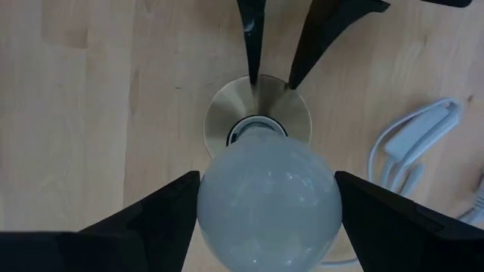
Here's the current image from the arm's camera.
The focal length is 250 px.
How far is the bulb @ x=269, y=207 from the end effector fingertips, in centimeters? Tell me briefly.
Measured from the fingertips, the bulb @ x=269, y=207 is 2.4cm away.
